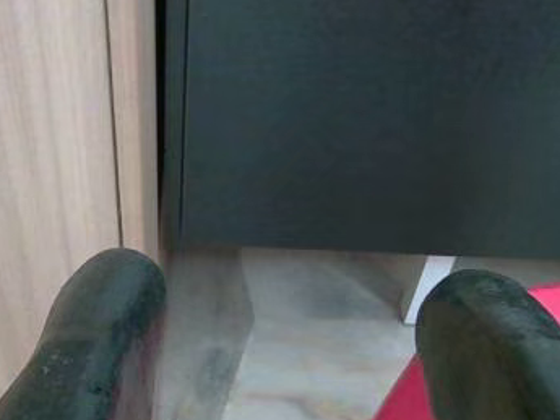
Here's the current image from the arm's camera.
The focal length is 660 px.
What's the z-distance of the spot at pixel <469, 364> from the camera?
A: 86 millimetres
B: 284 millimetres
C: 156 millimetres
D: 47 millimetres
A
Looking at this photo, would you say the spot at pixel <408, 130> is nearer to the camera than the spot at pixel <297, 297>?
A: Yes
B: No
A
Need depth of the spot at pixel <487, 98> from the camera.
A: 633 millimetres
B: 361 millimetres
A
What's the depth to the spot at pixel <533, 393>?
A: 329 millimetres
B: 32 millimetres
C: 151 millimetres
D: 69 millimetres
D
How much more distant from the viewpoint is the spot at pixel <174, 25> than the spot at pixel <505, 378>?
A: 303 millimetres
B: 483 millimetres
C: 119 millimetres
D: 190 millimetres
B
